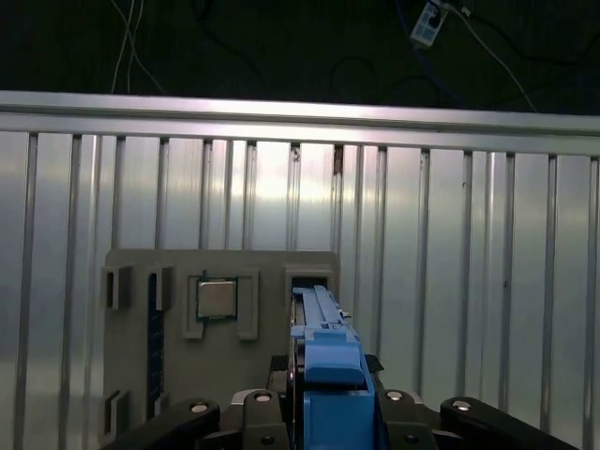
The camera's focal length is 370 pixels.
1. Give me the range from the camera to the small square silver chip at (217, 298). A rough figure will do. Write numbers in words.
thirty-two centimetres
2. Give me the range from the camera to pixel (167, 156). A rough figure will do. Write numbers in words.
thirty-four centimetres
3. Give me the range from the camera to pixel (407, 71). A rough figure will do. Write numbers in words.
one hundred nineteen centimetres
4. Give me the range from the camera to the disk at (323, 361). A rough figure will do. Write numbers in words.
twelve centimetres
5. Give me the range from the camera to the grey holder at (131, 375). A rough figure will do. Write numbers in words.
thirty-two centimetres
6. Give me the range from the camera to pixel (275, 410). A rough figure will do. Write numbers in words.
ten centimetres
